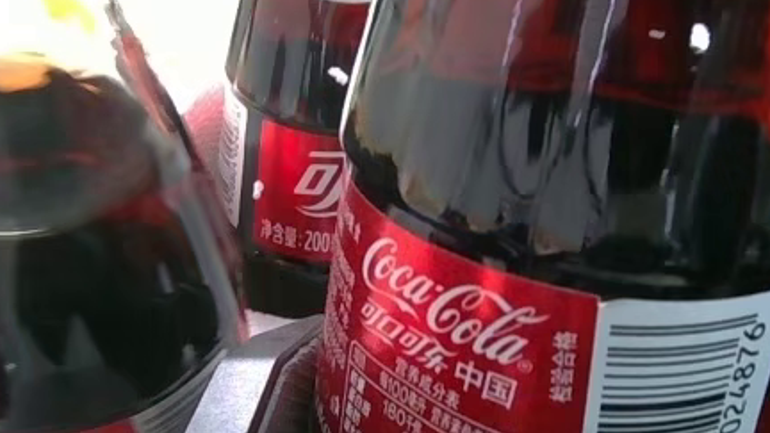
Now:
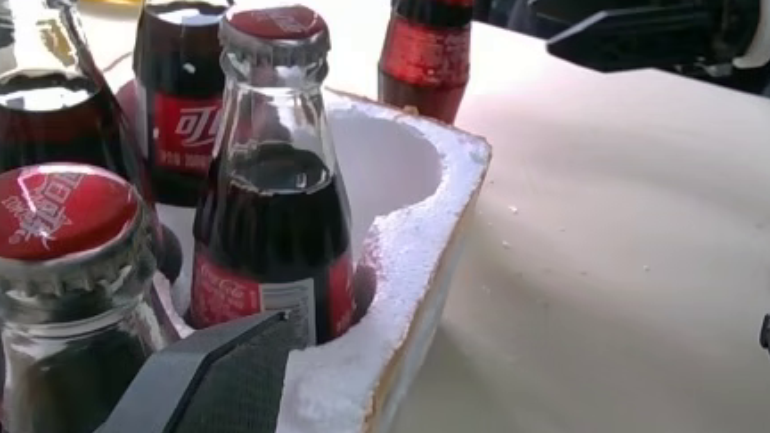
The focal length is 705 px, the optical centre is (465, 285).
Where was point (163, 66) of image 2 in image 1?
[286, 68]
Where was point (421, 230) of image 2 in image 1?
out of view
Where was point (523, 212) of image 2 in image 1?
hidden
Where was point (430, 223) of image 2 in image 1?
out of view
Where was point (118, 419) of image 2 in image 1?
on the gripper
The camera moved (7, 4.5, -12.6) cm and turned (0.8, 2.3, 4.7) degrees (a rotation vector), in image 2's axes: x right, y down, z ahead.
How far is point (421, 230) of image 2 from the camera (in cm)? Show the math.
Same point in image 1: out of view, so can't triangulate
Depth by eye ≈ 25.3 cm
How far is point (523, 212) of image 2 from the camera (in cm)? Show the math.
Same point in image 1: hidden, so can't triangulate
Depth by eye ≈ 44.5 cm
